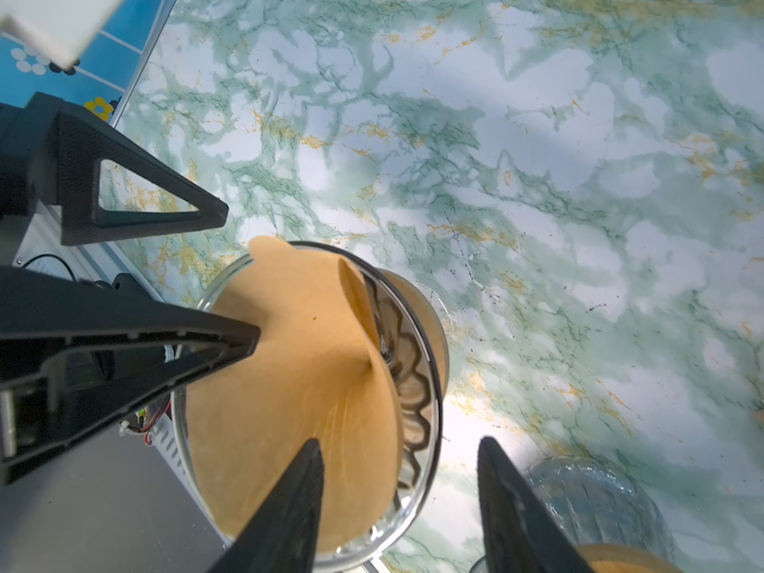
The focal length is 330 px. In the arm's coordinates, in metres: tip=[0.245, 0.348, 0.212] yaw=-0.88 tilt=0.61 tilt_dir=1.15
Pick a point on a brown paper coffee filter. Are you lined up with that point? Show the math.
Brown paper coffee filter: at (246, 449)
Going straight down, the gripper lands at: (465, 345)
Offset right in the picture: about -0.077 m
Offset up in the picture: about -0.021 m
Picture right, in the arm's axes = (cos(yaw), sin(yaw)) = (cos(-0.88), sin(-0.88)) = (0.637, -0.771)
Picture up, in the arm's axes = (-sin(yaw), cos(yaw)) = (0.771, 0.637)
Move = offset right * picture right + offset up * picture up = -0.077 * (0.637, -0.771) + (-0.021) * (0.771, 0.637) = (-0.065, 0.046) m
Target = tip + move = (0.245, 0.348) + (-0.065, 0.046) = (0.180, 0.394) m
Distance to move = sqrt((-0.065)^2 + 0.046^2) = 0.080 m
Lined up (within 0.02 m)? 0.080 >= 0.02, so no
